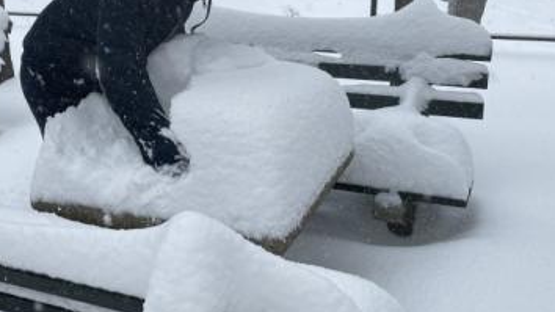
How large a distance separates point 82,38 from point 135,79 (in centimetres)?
54

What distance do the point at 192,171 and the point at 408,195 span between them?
4.46 feet

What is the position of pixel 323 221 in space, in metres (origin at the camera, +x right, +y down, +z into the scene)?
(0.25, 0.36, 3.83)

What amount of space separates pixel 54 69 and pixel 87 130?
13.2 inches

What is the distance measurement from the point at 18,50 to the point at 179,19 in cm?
614

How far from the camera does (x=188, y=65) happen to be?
9.94 ft

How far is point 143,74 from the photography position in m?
2.63

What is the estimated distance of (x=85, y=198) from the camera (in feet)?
9.02

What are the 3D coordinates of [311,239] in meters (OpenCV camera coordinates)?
(0.17, 0.43, 3.63)

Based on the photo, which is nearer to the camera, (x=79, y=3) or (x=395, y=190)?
(x=79, y=3)

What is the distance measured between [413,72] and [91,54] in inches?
83.1

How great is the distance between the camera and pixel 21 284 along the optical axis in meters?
1.56

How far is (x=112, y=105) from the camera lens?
266 cm

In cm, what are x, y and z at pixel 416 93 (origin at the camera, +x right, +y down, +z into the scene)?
(82, -38, 419)

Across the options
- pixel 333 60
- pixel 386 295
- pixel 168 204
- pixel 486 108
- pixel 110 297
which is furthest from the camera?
pixel 486 108

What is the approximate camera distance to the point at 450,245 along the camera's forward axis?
3.47 metres

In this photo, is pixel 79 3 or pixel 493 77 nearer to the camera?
pixel 79 3

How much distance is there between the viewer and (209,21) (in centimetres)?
455

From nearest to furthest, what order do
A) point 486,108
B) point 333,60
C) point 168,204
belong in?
point 168,204
point 333,60
point 486,108

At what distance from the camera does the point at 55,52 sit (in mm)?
2939

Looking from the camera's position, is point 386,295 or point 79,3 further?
point 79,3

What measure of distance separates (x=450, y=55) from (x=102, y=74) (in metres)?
2.34

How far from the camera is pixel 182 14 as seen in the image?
3.03 meters
